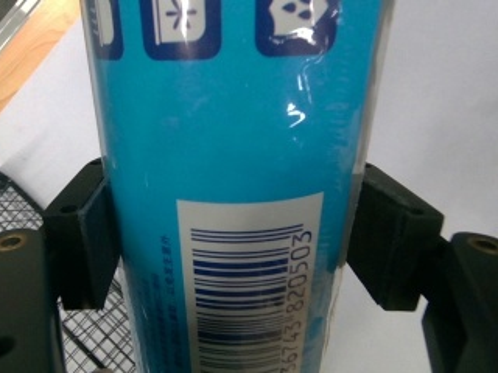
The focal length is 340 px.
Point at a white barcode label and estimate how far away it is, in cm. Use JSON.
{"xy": [248, 241], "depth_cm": 6.7}
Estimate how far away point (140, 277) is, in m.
0.080
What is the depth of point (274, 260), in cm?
6.9
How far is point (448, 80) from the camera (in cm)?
29.2
